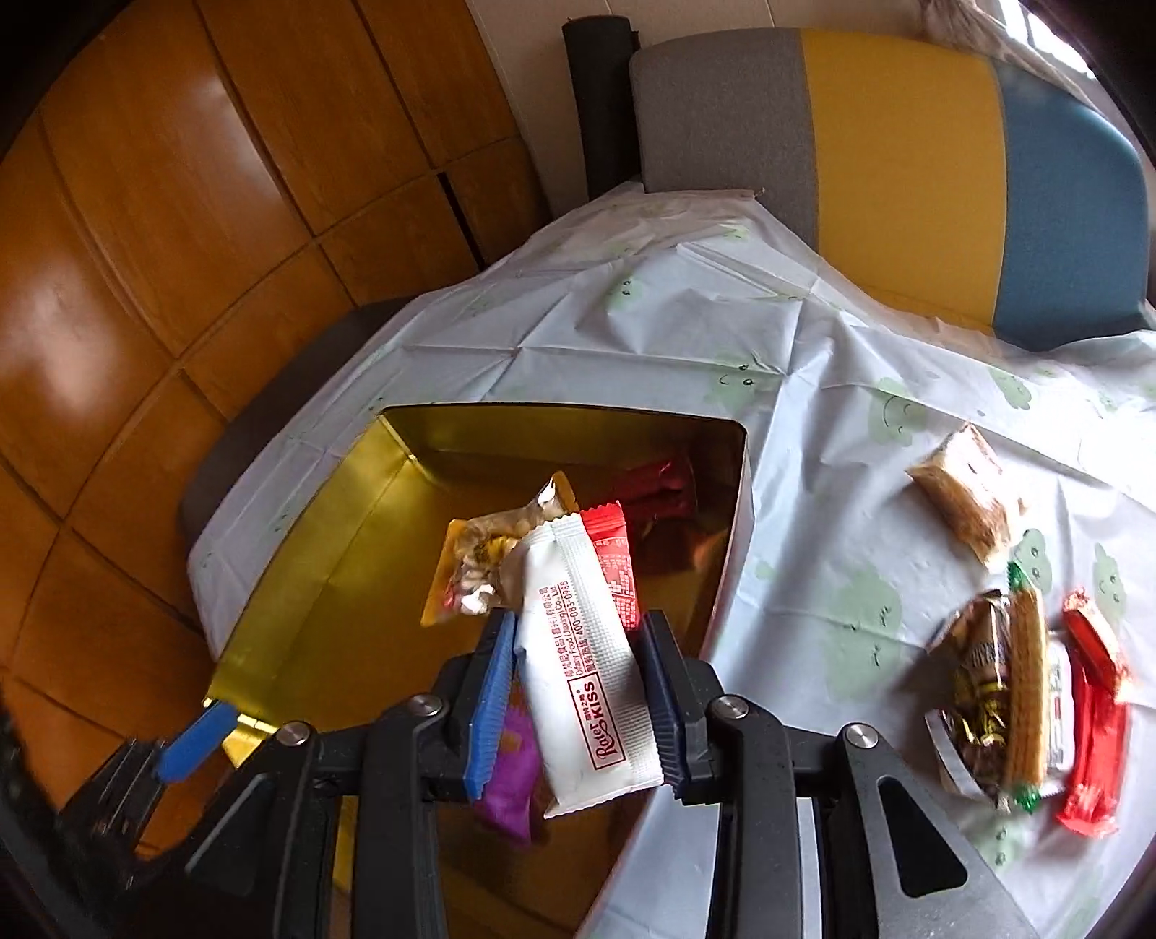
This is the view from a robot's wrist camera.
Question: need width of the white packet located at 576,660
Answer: About 3.0 centimetres

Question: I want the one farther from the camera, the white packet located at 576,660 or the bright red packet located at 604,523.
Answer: The bright red packet

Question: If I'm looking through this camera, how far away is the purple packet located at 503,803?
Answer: About 14.9 centimetres

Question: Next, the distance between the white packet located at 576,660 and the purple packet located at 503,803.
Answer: About 9.3 centimetres

